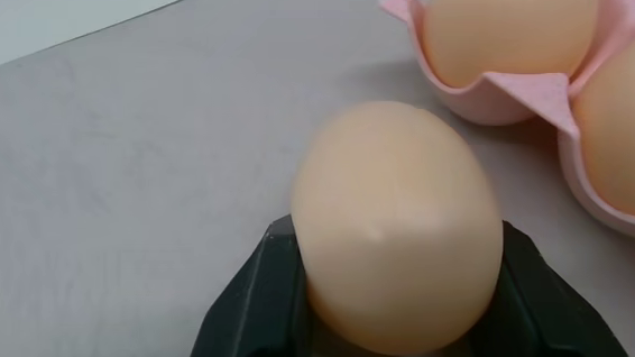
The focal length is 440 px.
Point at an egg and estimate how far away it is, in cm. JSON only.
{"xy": [397, 228], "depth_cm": 6.5}
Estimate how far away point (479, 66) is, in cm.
8.9
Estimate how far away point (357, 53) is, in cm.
13.0
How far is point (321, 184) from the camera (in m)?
0.073
